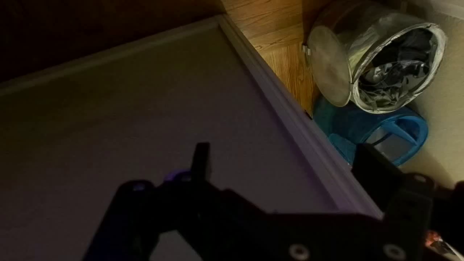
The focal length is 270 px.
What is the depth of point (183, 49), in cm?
114.5
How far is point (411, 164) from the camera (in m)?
1.842
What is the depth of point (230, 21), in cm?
127.0
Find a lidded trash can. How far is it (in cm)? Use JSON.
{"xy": [377, 32], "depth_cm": 118.5}
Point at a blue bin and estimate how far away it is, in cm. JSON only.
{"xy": [347, 121], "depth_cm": 167.8}
